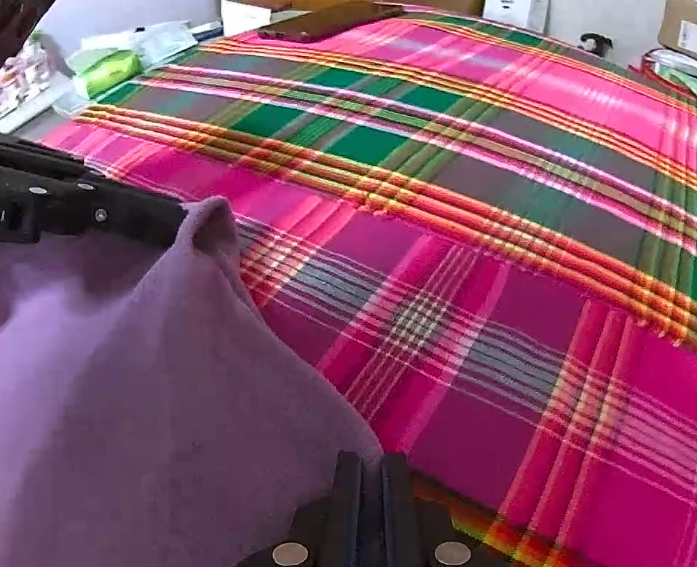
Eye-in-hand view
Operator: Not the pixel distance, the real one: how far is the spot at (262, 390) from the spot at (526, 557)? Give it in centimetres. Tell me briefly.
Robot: About 9.3 centimetres apart.
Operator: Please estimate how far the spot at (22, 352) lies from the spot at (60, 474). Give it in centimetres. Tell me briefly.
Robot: Straight line: 6.7 centimetres.
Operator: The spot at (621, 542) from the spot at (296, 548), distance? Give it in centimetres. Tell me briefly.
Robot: Looks like 10.2 centimetres.
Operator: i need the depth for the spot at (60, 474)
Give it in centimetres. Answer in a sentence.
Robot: It's 11.8 centimetres away.
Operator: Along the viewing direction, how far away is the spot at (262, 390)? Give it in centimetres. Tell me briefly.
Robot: Depth: 13.0 centimetres.
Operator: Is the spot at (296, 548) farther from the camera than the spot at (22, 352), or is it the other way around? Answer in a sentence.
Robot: It's the spot at (22, 352).
